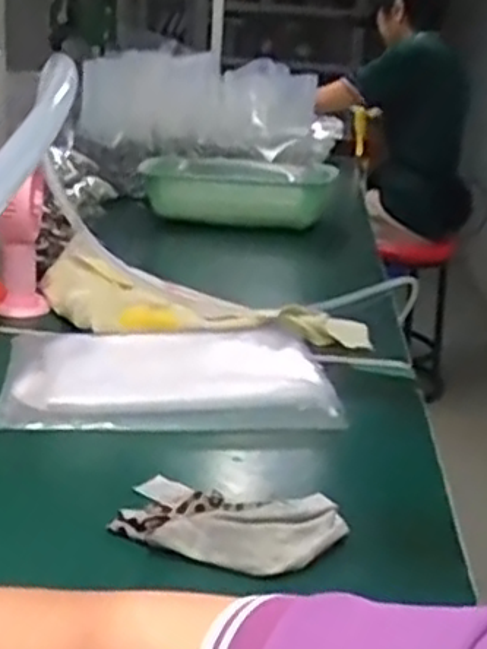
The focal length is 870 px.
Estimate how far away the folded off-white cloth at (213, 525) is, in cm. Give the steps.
Endpoints: (118, 511), (345, 536)
Physical size ≈ 13.6 cm
Size in pixels = √((345 − 118)² + (536 − 511)²) = 228 px
Depth = focal length × physical size ÷ size in pixels = 870 × 13.6 ÷ 228 = 51.9 cm
